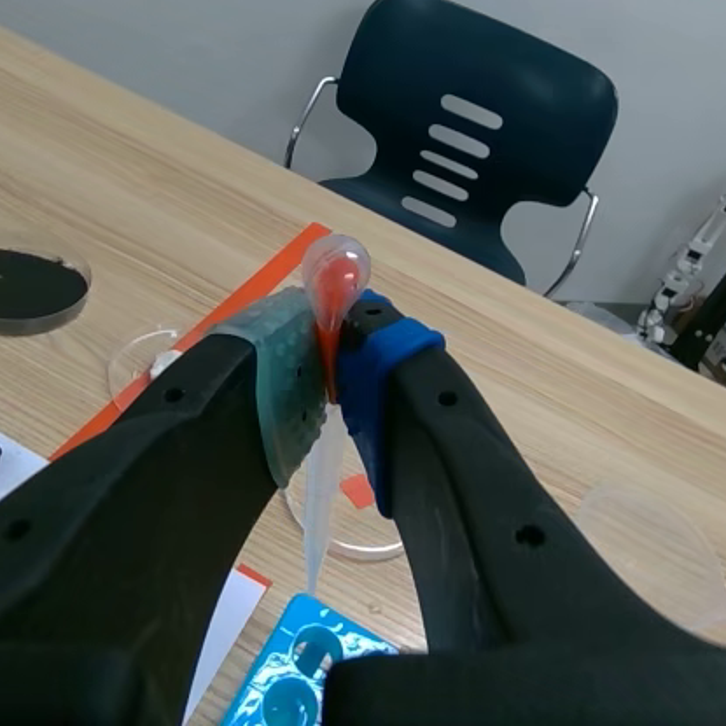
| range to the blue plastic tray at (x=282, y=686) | 24.2 cm |
